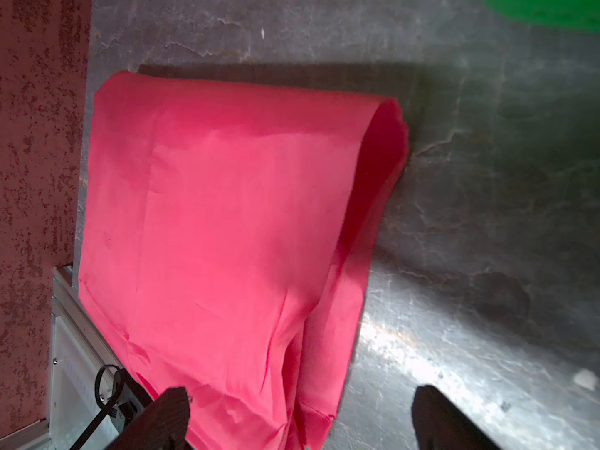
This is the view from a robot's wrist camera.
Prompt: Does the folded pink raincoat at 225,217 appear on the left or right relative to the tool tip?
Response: left

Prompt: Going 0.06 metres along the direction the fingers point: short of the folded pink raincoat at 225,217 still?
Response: yep

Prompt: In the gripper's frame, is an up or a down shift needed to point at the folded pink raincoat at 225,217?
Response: up

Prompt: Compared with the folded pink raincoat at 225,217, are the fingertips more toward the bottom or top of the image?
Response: bottom

